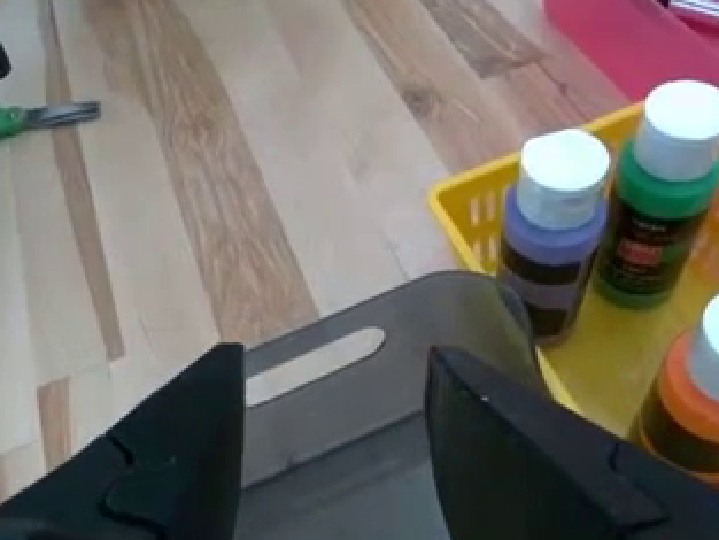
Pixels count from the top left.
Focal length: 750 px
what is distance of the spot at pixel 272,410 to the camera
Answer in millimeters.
Depth: 267mm.

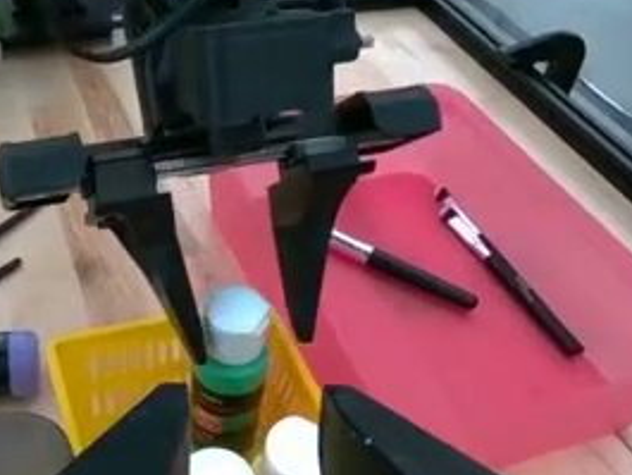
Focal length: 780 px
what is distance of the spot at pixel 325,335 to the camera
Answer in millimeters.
Depth: 392mm.

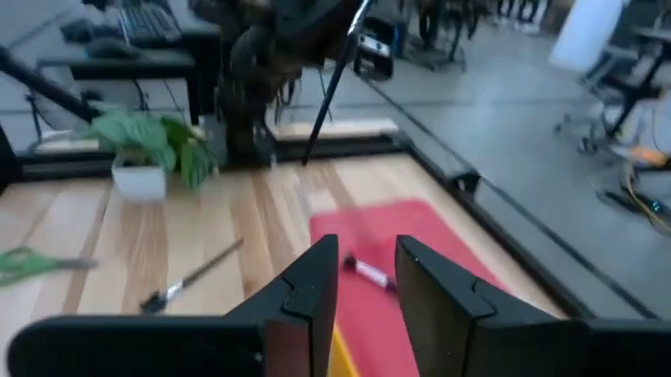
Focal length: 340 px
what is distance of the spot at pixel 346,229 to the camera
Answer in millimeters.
Depth: 493mm.

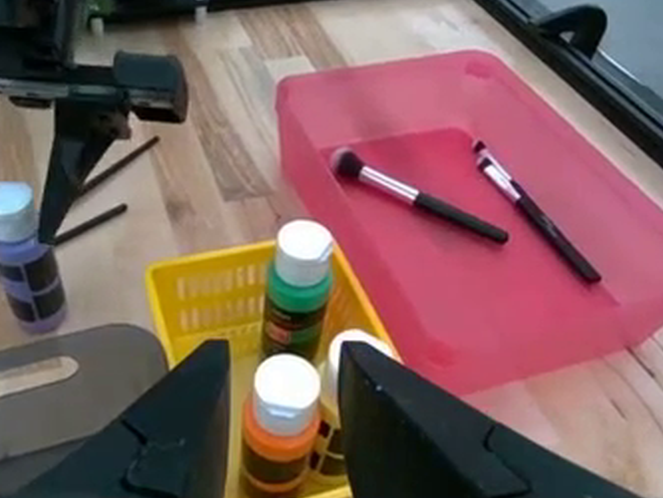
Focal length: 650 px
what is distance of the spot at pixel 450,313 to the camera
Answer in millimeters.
Depth: 438mm.

